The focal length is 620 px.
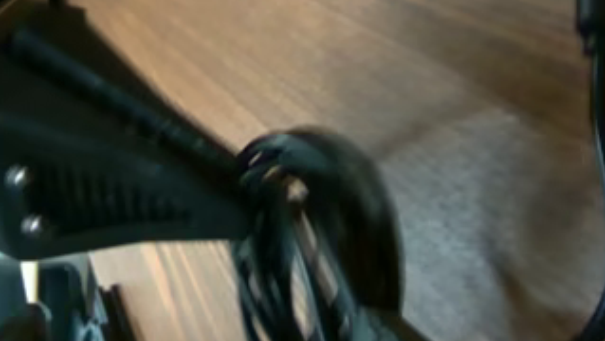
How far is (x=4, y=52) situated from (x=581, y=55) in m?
0.145

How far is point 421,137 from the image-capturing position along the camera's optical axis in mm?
198

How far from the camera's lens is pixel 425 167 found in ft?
0.649

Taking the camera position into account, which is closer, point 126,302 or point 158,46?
point 158,46

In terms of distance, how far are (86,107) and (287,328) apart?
7.6cm

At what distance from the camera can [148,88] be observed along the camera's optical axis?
16.4 centimetres

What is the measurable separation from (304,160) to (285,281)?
30mm

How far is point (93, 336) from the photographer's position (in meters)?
0.536

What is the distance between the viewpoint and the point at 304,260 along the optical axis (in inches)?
5.89

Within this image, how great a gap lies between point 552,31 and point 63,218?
13.5 cm

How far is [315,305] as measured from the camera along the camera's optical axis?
5.71 inches

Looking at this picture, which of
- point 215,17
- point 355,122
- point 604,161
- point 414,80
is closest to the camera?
point 604,161

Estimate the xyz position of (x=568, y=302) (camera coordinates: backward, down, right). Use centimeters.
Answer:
(-16.0, 3.1, 6.2)

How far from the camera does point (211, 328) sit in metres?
0.366

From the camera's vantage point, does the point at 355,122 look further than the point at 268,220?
Yes

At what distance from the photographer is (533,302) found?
0.168 meters

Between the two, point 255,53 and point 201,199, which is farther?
point 255,53

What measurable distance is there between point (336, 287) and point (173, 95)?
0.285 m

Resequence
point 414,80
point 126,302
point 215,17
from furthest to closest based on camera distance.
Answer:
point 126,302 > point 215,17 > point 414,80

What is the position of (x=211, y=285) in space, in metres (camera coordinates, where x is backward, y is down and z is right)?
(-0.362, 0.066, -0.054)

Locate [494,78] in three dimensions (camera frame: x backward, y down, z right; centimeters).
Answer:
(-17.2, -2.5, 5.1)

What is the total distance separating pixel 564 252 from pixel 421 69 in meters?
0.067

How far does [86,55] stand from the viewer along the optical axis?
0.528ft
